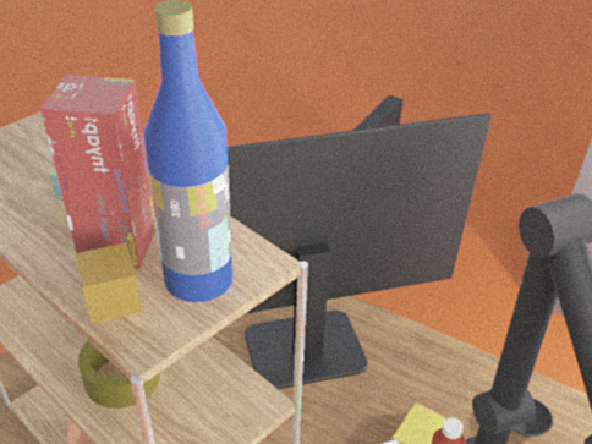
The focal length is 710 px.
**Depth reading at the monitor @ (352, 226)?**
122 centimetres

**How far do you reckon the box @ (102, 163) is from the monitor @ (352, 226)?**
60 centimetres

**For this image, is the surface at (121, 105) less than 30 centimetres away from the camera? (yes/no)**
no

**Can you tell how far the box @ (102, 163) is from the camera?**
70 centimetres

**Compare the depth of the surface at (104, 392) and the surface at (277, 373). Which is farther?**
the surface at (277, 373)

